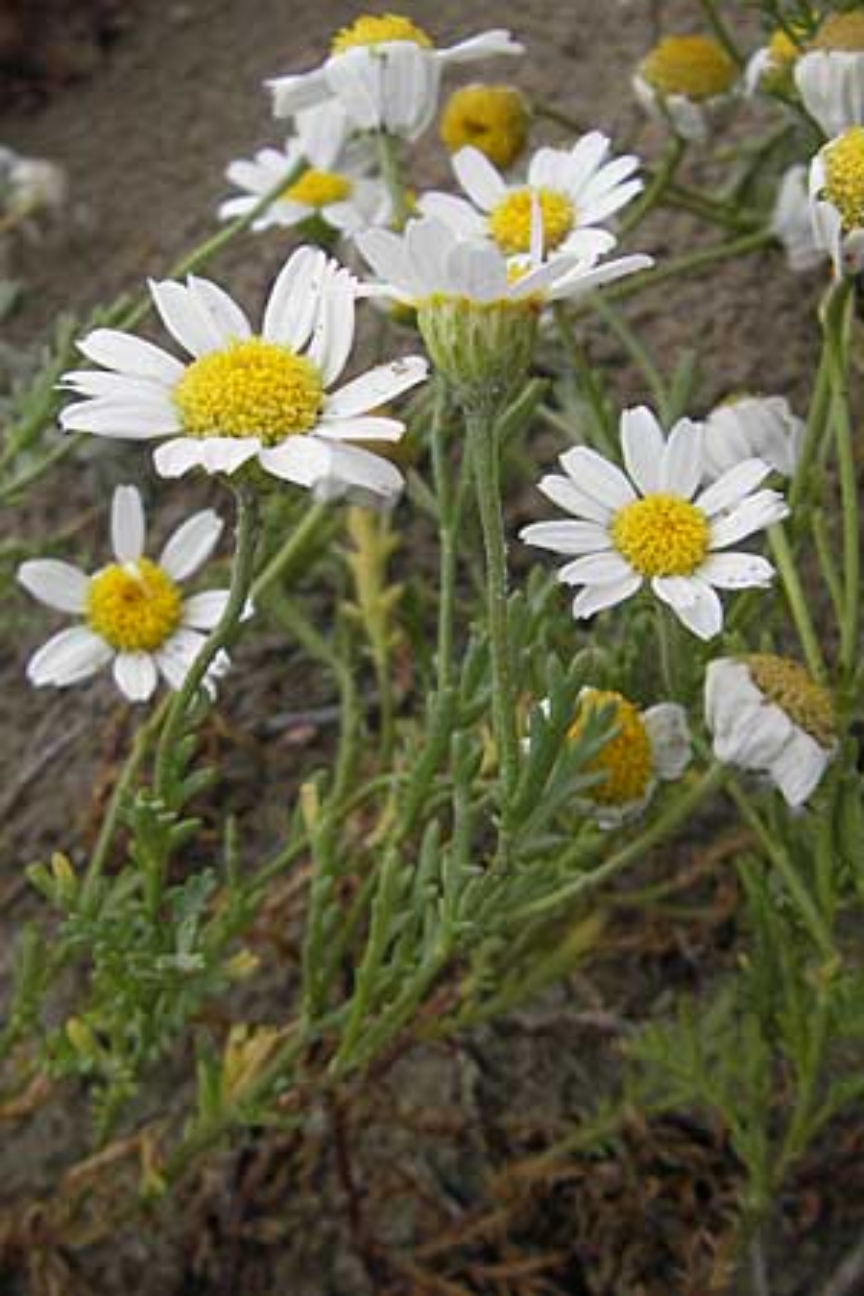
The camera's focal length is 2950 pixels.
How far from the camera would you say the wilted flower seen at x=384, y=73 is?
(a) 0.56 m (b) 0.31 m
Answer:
(b)
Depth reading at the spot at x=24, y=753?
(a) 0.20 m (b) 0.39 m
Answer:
(b)
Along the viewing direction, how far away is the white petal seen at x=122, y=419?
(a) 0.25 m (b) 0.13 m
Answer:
(a)
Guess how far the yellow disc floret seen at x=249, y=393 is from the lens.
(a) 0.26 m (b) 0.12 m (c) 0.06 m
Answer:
(a)
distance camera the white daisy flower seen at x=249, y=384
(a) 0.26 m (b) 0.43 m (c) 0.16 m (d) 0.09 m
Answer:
(a)
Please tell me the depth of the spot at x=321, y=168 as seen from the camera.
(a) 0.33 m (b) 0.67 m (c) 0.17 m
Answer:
(a)
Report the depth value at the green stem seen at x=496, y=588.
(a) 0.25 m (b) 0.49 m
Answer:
(a)
